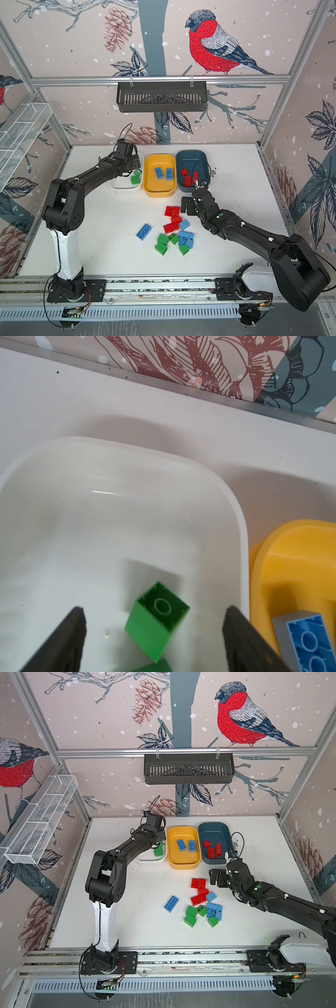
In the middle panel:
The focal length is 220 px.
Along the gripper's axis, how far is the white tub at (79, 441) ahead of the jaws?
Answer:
around 89 mm
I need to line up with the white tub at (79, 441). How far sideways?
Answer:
left 49 mm
